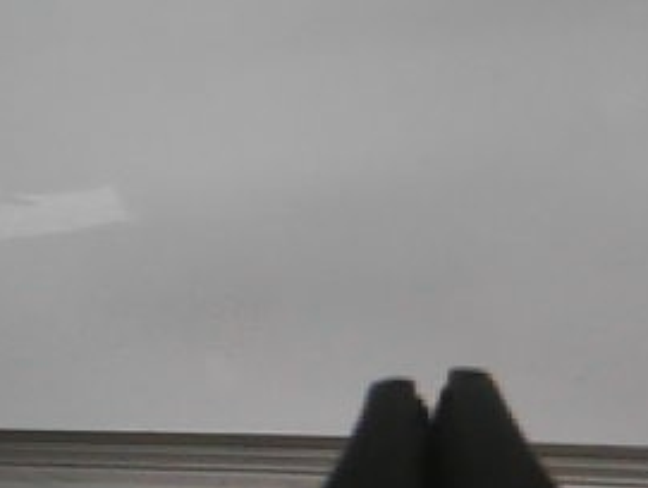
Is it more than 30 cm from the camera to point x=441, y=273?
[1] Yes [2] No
[2]
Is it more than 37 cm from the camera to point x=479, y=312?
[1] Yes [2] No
[2]
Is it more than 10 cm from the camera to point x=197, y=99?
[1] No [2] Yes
[2]
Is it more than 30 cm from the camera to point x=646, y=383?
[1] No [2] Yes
[1]
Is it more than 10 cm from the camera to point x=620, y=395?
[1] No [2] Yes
[2]
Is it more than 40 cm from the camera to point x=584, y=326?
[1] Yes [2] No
[2]
